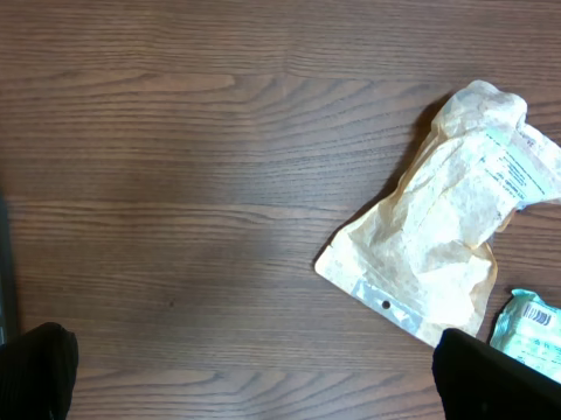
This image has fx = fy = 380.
Q1. An arrow in the image starts at the teal packet at (542,336) and ends at the beige pouch. Ignoring vertical movement, which way does it point, left or right?
A1. Left

Q2. Should someone behind the camera, looking the same way, grab the teal packet at (542,336) with their right or left hand to avoid reaching across their body?
A2. Right

Q3. Seen from the wrist camera, if the beige pouch were carried over to a box held by the gripper, which way would the beige pouch move, left or right?
A3. Left

Q4. With pixel rows counted downward from the top edge, which has the smaller row number, the teal packet at (542,336) or the beige pouch?
A4. The beige pouch

